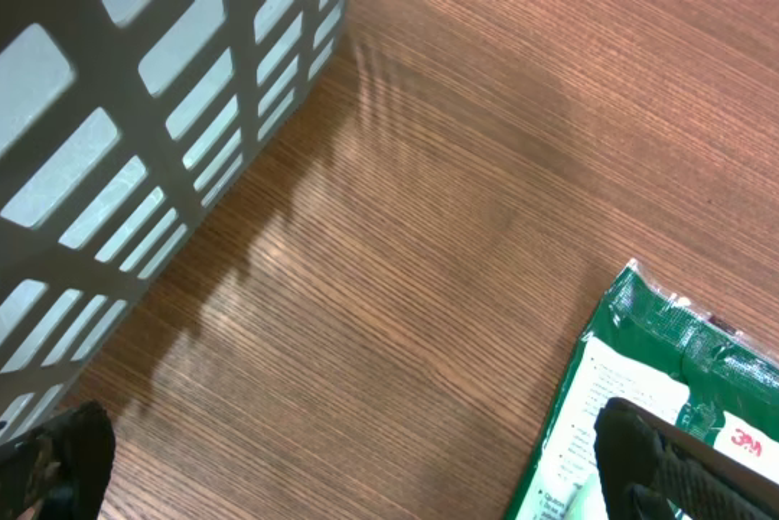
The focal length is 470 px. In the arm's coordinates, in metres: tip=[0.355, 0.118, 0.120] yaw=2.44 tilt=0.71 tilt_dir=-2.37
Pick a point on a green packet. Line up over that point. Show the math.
Green packet: at (659, 356)
Spot straight below the gripper: (333, 400)
Error right in the image ~ 0.163 m
Error up in the image ~ 0.022 m
Image right, in the arm's axes = (cos(yaw), sin(yaw)) = (cos(2.44), sin(2.44)) = (-0.764, 0.645)
Image up, in the arm's axes = (-sin(yaw), cos(yaw)) = (-0.645, -0.764)
Move = error right * image right + error up * image up = 0.163 * (-0.764, 0.645) + 0.022 * (-0.645, -0.764) = (-0.139, 0.088) m
Goal = tip + move = (0.355, 0.118) + (-0.139, 0.088) = (0.216, 0.206) m
Distance to move = sqrt((-0.139)**2 + 0.088**2) = 0.165 m
Already lined up (within 0.02 m)? 0.165 >= 0.02, so no
